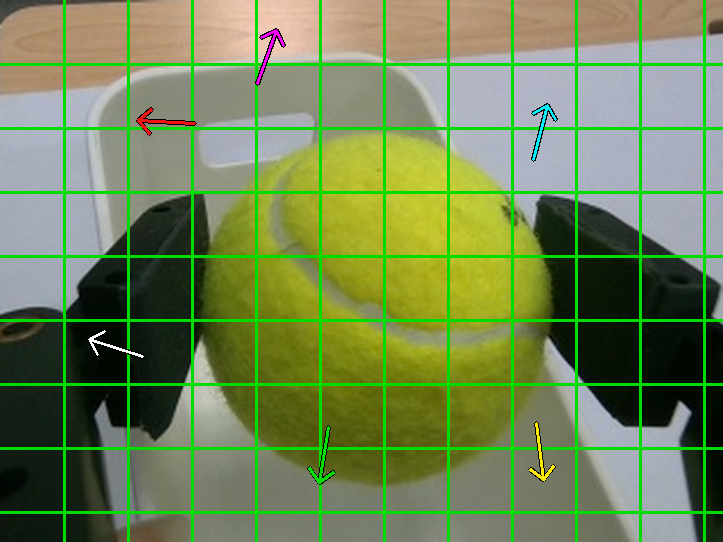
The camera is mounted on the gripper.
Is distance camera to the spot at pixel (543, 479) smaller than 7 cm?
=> No.
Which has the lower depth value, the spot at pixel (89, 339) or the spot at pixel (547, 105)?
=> The spot at pixel (89, 339).
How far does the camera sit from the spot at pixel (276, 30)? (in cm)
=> About 33.0 cm.
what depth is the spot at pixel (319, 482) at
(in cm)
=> About 18.1 cm.
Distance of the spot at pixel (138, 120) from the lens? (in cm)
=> About 14.6 cm.
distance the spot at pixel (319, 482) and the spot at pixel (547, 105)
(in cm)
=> About 25.8 cm.
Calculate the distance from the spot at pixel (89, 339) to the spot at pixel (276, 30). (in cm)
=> About 31.2 cm.
